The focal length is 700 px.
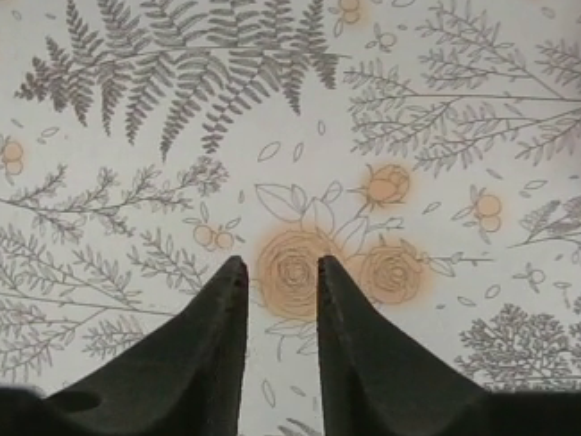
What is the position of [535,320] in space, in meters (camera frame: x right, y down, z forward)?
(0.106, 0.044, 0.306)

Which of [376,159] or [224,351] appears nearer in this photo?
[224,351]

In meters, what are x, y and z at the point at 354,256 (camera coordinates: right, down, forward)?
(0.029, 0.017, 0.317)

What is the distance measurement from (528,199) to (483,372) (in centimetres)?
7.8

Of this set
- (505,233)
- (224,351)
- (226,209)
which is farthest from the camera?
(226,209)

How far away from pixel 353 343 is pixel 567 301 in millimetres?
234

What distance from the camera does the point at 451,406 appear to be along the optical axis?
0.075 metres

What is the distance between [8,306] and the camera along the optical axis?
34.7 cm

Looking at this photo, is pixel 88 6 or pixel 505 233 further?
pixel 88 6

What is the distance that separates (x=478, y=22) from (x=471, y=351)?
14.4 centimetres

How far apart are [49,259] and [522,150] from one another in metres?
0.227

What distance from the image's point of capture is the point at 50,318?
34.3cm

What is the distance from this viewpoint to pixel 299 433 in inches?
12.81

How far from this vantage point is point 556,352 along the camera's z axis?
30.5 centimetres

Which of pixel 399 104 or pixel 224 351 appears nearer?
pixel 224 351

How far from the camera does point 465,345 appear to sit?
0.311 metres

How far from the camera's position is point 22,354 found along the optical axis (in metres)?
0.347

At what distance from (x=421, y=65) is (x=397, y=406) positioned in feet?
0.836

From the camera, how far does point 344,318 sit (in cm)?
11.0

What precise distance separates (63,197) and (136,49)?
0.080m

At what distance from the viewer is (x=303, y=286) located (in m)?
0.322

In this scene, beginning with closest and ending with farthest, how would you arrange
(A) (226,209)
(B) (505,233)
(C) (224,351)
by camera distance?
(C) (224,351) → (B) (505,233) → (A) (226,209)

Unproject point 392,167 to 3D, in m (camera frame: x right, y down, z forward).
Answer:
(0.045, -0.023, 0.312)
